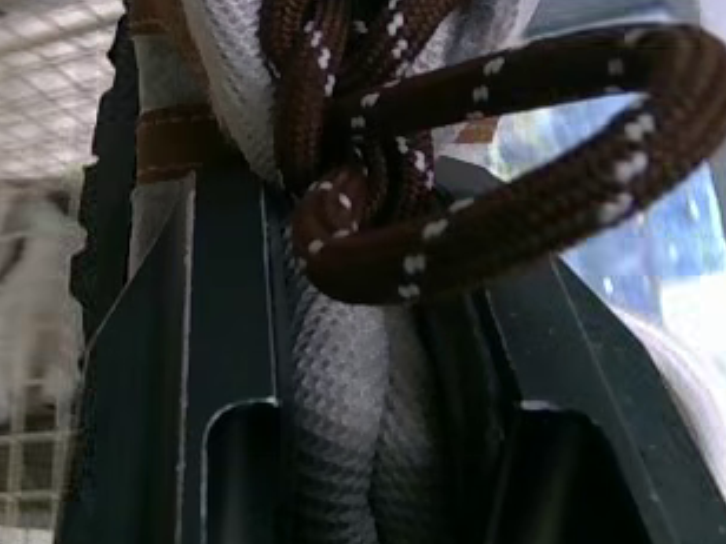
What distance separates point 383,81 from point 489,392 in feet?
0.078

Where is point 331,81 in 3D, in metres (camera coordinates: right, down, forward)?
(-0.002, -0.014, 0.069)

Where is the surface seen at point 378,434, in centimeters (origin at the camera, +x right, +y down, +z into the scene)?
(0.1, 1.2, 7.0)

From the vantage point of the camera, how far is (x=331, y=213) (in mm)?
65

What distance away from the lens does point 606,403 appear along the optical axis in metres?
0.065

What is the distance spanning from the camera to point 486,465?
6.7 centimetres

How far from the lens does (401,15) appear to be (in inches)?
2.69

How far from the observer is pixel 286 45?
68 millimetres

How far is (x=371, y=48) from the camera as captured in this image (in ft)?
0.225

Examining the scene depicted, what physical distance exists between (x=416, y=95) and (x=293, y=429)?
25 mm

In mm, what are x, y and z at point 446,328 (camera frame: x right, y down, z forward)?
(6, 4, 69)

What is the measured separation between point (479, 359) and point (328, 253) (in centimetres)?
1.3

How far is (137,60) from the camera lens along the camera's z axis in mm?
92

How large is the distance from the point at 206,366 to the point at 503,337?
0.021 m

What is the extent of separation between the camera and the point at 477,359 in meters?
0.067

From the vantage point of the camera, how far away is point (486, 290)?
0.068 meters

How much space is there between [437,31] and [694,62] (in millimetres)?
20
